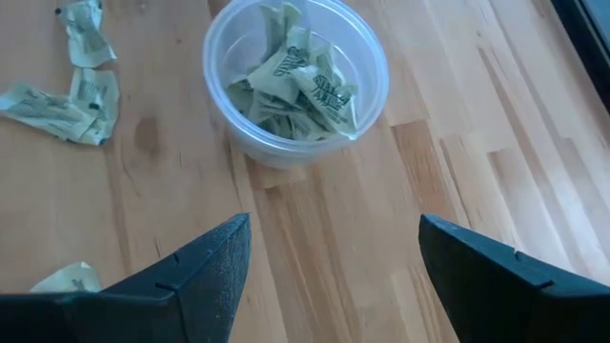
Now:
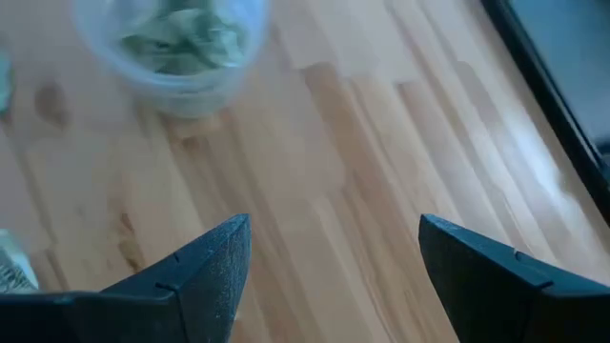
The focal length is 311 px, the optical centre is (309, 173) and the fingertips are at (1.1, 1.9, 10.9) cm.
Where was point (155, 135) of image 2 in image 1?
[240, 180]
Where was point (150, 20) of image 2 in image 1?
[267, 74]
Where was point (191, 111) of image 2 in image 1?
[278, 164]
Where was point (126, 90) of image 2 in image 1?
[218, 126]
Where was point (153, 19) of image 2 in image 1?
[270, 74]
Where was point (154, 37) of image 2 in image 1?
[268, 92]
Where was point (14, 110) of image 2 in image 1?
[117, 138]
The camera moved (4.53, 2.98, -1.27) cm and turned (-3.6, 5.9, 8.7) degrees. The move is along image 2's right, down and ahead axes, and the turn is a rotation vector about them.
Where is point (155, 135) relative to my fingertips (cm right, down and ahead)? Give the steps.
Match in image 1: (240, 180)
Lens distortion: small
Corrected for the turn = (240, 180) rotated by (3.6, -5.9, -8.7) degrees = (206, 174)
Disparity in x = 206 - 155 = 51 px
Pixels from centre = 206 - 309 = -103 px
Depth = (focal length × move right - pixels from centre × move ahead) / disparity = (311 × 4.53 - (-103) × (-1.27)) / 51 = (1408.83 - 130.81) / 51 = 1278.02 / 51 = 25.1 cm
Right of the camera = (x - centre x) × depth / focal length = (155 - 309) × 25.1 / 311 = -12.4 cm
Down from the camera = (y - centre y) × depth / focal length = (135 - 173) × 25.1 / 311 = -3.1 cm
From the fingertips = (right, down, depth) - fingertips = (-12.4, -3.1, 25.1) - (1.1, 1.9, 10.9) = (-13.5, -5.0, 14.2) cm
Would closing now pinch that exact spot? no
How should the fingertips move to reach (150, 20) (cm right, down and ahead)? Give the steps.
Match in image 1: (267, 74)
Lens distortion: small
Corrected for the turn = (267, 74) rotated by (3.6, -5.9, -8.7) degrees = (216, 60)
Disparity in x = 216 - 150 = 66 px
Pixels from centre = 216 - 309 = -93 px
Depth = (focal length × move right - pixels from centre × move ahead) / disparity = (311 × 4.53 - (-93) × (-1.27)) / 66 = (1408.83 - 118.11) / 66 = 1290.72 / 66 = 19.6 cm
Right of the camera ≈ -10.3 cm
Down from the camera ≈ -9.7 cm
From the fingertips = (right, down, depth) - fingertips = (-10.3, -9.7, 19.6) - (1.1, 1.9, 10.9) = (-11.4, -11.6, 8.7) cm
Would closing now pinch that exact spot? no
